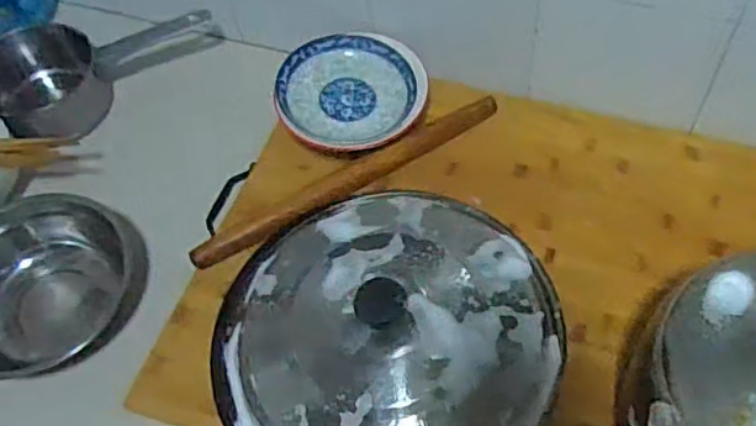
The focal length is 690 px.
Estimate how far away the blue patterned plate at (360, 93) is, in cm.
82.0
